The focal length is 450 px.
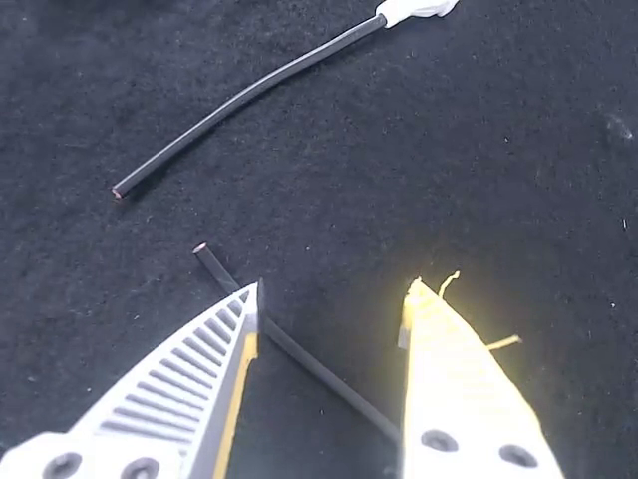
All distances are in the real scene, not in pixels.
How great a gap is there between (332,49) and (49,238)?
0.422ft

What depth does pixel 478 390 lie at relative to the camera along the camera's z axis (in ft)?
0.283

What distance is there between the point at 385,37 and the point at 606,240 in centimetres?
13.9

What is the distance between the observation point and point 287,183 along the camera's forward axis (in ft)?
0.573

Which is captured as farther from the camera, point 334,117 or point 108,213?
point 334,117

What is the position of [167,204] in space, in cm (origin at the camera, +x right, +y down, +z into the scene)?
(-4.9, -1.0, 16.1)

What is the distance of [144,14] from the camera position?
171 mm

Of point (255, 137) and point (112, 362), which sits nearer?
point (112, 362)

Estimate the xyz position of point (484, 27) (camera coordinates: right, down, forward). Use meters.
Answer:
(0.084, -0.097, 0.216)

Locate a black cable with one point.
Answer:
(300, 362)

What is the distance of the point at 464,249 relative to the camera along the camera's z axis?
0.627 ft

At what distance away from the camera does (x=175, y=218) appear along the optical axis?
16.1cm

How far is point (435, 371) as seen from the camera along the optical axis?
92mm

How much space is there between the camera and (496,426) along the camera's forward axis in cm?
7.8

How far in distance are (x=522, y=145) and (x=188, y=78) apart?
149 millimetres

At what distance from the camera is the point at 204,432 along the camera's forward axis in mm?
79

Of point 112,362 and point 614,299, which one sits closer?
point 112,362

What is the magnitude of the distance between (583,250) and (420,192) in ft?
0.279
